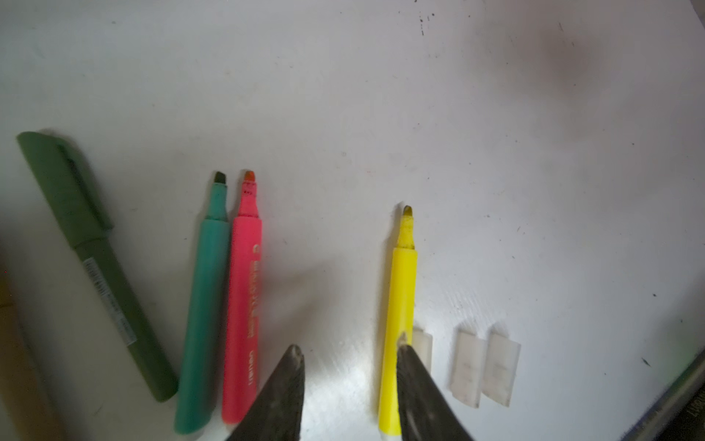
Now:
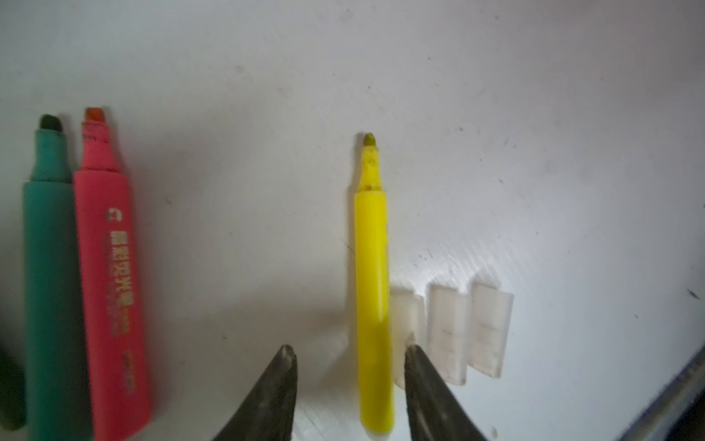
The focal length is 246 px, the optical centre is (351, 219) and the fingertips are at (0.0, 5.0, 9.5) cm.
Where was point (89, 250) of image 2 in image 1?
[238, 273]
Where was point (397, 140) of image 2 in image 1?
[440, 217]
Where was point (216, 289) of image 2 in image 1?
[310, 311]
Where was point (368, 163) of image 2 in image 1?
[405, 228]
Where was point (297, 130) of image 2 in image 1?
[376, 201]
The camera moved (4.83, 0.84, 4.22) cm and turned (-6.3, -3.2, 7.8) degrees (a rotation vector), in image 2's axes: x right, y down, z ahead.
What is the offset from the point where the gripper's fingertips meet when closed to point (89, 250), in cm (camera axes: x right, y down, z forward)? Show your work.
Match in image 1: (238, 273)
Lens distortion: small
Corrected for the turn = (238, 273) rotated by (6.3, 3.2, -7.8) degrees = (262, 258)
Shift in x = 262 - 89 = 173 px
Pixels from centre = 262 - 351 = -89 px
Depth = (focal length · move right - pixels from centre · move ahead) / shift = (246 · 4.83 - (-89) · 4.22) / 173 = (1188.18 - (-375.58)) / 173 = 1563.76 / 173 = 9.0 cm
Right of the camera = (x - centre x) · depth / focal length = (89 - 351) · 9.0 / 246 = -9.6 cm
Down from the camera = (y - centre y) · depth / focal length = (250 - 219) · 9.0 / 246 = 1.1 cm
From the fingertips = (right, down, depth) - fingertips = (-9.6, 1.1, 9.0) - (0.0, 5.0, 9.5) = (-9.6, -3.9, -0.5) cm
Between the fingers? no
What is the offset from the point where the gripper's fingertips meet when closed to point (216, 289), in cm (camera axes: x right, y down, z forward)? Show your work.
Match in image 1: (310, 311)
Lens distortion: small
Corrected for the turn = (310, 311) rotated by (6.3, 3.2, -7.8) degrees = (336, 284)
Shift in x = 336 - 216 = 120 px
Pixels from centre = 336 - 351 = -15 px
Depth = (focal length · move right - pixels from centre · move ahead) / shift = (246 · 4.83 - (-15) · 4.22) / 120 = (1188.18 - (-63.3)) / 120 = 1251.48 / 120 = 10.4 cm
Right of the camera ≈ -5.7 cm
Down from the camera ≈ 2.8 cm
From the fingertips = (right, down, depth) - fingertips = (-5.7, 2.8, 10.4) - (0.0, 5.0, 9.5) = (-5.7, -2.2, 0.9) cm
Between the fingers? no
